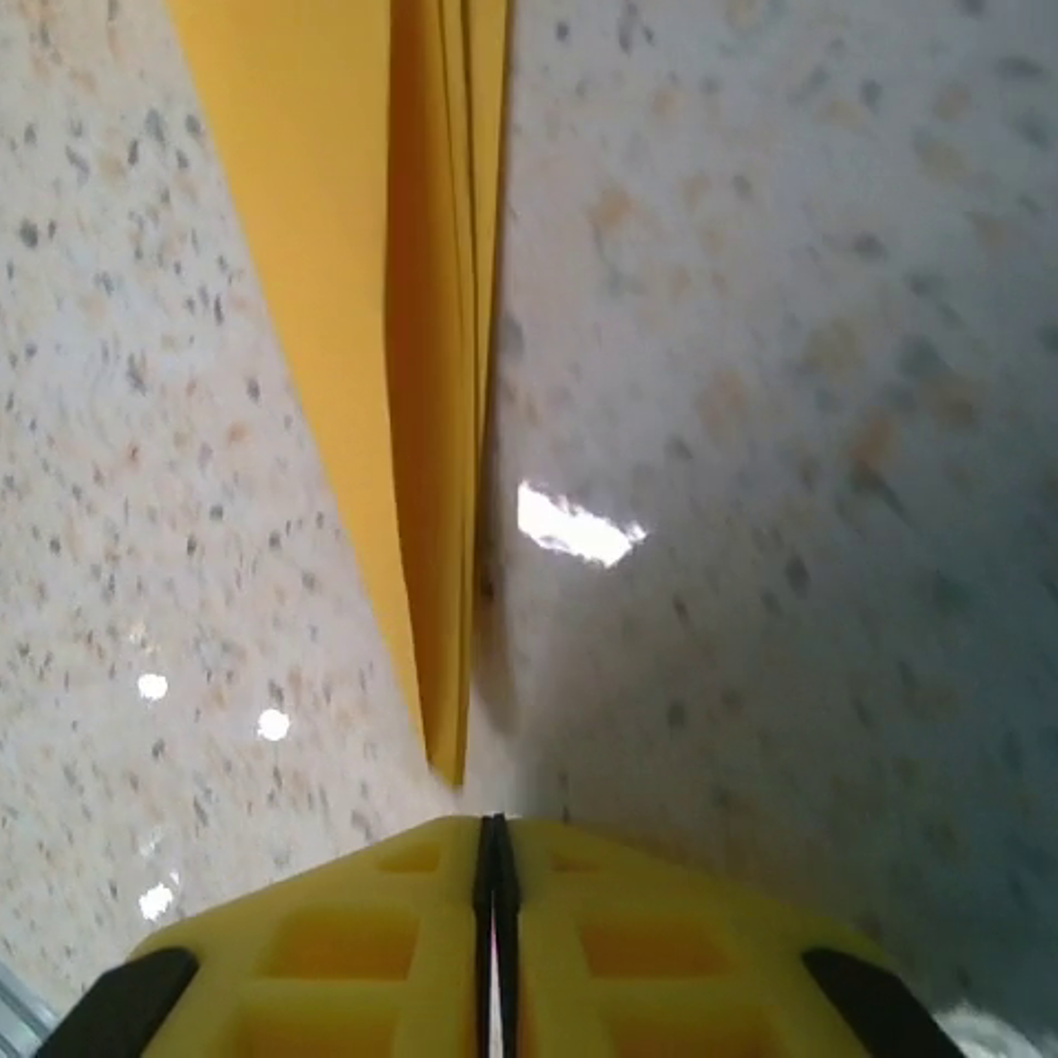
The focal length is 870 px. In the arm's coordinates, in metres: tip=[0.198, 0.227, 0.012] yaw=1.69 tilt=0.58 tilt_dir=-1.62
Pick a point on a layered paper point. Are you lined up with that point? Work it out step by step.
Layered paper point: pixel (424, 329)
Spot straight below the gripper: (518, 832)
Offset right in the picture ≈ -0.007 m
Offset up in the picture ≈ 0.055 m
Picture right, in the arm's axes = (cos(yaw), sin(yaw)) = (cos(1.69), sin(1.69)) = (-0.119, 0.993)
Picture up, in the arm's axes = (-sin(yaw), cos(yaw)) = (-0.993, -0.119)
Move = offset right × picture right + offset up × picture up = -0.007 × (-0.119, 0.993) + 0.055 × (-0.993, -0.119) = (-0.054, -0.013) m
Target = tip + move = (0.198, 0.227) + (-0.054, -0.013) = (0.144, 0.214) m
Distance to move = √((-0.054)² + (-0.013)²) = 0.056 m
Lined up (within 0.02 m)? 0.056 ≥ 0.02, so no
